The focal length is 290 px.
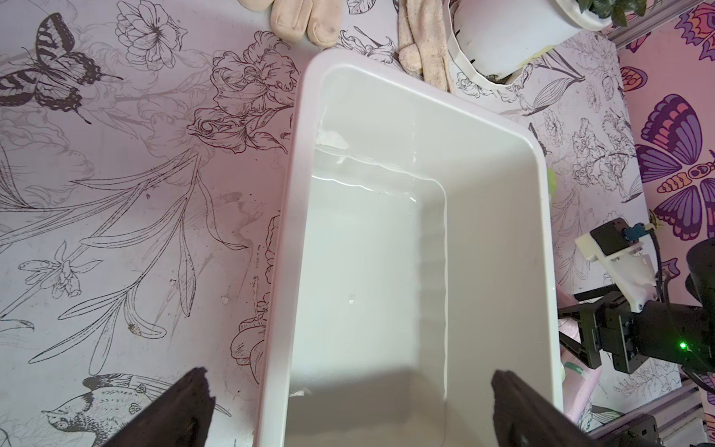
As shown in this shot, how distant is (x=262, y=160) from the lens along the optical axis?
288 millimetres

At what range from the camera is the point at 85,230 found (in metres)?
0.223

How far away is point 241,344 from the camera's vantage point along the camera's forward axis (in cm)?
25.8

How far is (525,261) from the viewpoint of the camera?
0.247m

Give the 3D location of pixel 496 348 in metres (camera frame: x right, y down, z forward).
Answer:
(0.124, 0.105, 0.266)

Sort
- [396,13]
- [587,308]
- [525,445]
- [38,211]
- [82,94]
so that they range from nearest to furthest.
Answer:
[525,445] → [38,211] → [82,94] → [587,308] → [396,13]

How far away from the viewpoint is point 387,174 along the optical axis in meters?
0.316

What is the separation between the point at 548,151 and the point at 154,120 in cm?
55.6

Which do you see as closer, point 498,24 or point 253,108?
point 253,108

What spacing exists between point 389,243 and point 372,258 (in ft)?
0.088

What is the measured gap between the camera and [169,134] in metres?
0.256

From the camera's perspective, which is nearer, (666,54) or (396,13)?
(396,13)

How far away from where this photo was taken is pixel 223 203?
268 millimetres

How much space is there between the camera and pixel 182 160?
0.258 meters

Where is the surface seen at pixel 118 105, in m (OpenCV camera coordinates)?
(-0.201, -0.093, 0.243)

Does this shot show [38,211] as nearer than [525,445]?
No

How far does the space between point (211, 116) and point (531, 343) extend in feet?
1.098

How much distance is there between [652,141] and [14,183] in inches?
40.49

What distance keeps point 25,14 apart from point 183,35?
4.29 inches

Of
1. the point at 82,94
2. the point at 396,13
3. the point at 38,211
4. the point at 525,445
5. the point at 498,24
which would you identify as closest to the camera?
the point at 525,445

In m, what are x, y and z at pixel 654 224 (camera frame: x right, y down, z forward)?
(0.667, 0.001, 0.669)

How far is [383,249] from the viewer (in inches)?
12.92

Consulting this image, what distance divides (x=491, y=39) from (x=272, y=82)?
0.285 m
